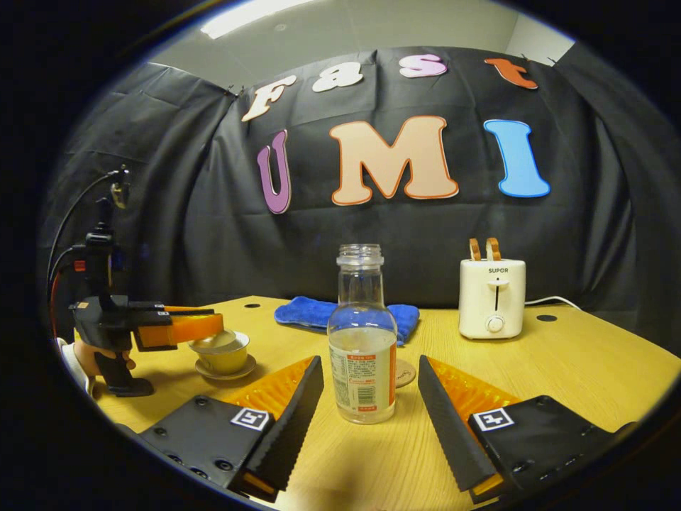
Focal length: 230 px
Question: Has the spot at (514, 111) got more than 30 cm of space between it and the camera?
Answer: Yep

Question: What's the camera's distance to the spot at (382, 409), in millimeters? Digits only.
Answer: 163

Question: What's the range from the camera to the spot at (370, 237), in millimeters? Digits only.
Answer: 676

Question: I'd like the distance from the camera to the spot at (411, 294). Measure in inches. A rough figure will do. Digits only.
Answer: 25

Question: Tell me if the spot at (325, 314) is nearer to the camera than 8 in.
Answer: Nope

